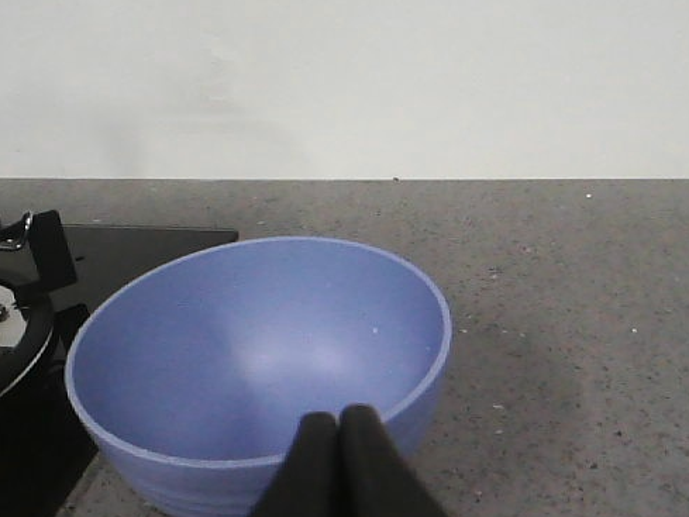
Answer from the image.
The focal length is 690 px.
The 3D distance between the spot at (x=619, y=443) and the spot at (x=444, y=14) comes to 33.5cm.
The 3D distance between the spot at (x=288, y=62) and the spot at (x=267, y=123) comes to 5.5cm.
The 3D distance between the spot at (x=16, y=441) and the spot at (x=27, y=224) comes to 12.6cm.
